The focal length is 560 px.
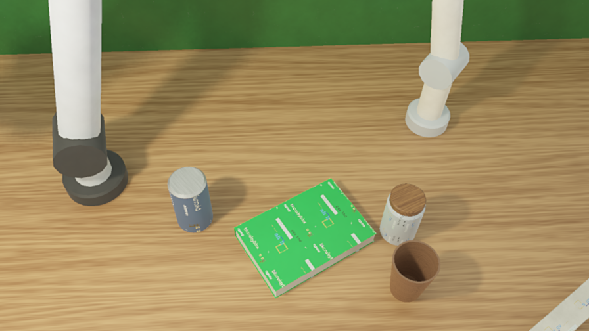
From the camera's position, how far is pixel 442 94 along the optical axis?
3.581ft

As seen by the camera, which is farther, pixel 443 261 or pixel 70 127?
pixel 443 261

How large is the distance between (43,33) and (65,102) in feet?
1.571

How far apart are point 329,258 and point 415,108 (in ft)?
1.314

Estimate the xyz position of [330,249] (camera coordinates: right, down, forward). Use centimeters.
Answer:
(6.3, 14.8, 97.3)

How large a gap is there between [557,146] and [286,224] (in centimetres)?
60.3

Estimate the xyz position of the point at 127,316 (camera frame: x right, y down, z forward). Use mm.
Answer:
(-276, 250, 923)

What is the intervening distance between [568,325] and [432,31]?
0.545 meters

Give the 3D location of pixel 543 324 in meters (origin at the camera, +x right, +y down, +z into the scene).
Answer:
(0.399, 0.254, 0.889)

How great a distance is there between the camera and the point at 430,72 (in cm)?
104.7

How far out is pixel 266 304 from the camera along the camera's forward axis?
940 mm

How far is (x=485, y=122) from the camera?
120.0 cm

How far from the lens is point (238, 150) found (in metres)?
1.139

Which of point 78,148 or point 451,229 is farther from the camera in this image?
point 451,229

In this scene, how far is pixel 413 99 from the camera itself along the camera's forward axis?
123.7 centimetres

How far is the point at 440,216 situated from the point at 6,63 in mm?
1018

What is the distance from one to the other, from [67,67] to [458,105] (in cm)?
80.8

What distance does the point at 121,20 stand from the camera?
4.068 ft

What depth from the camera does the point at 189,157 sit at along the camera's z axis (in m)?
1.125

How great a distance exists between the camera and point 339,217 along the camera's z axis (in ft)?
3.326
